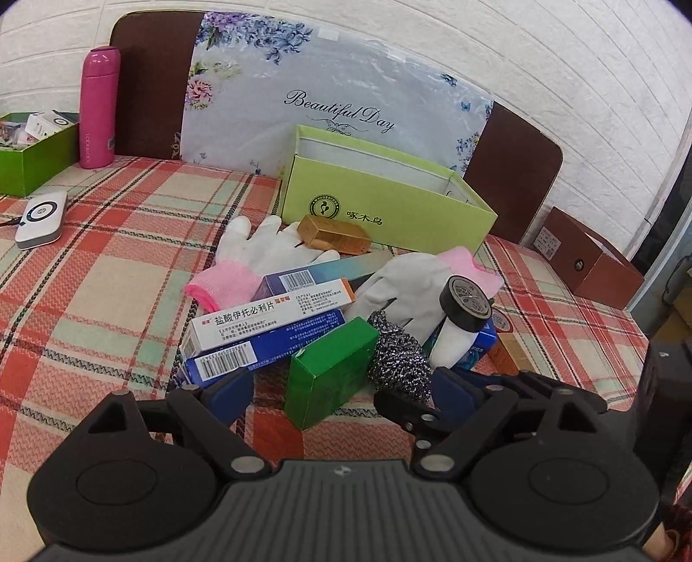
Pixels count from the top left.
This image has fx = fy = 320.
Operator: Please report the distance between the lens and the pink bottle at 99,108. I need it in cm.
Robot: 31.5 centimetres
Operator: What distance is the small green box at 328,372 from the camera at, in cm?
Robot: 17.5 centimetres
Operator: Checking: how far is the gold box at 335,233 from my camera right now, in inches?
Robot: 13.1 inches
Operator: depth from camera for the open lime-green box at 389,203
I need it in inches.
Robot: 14.5 inches
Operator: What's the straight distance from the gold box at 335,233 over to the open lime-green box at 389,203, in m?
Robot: 0.085 metres
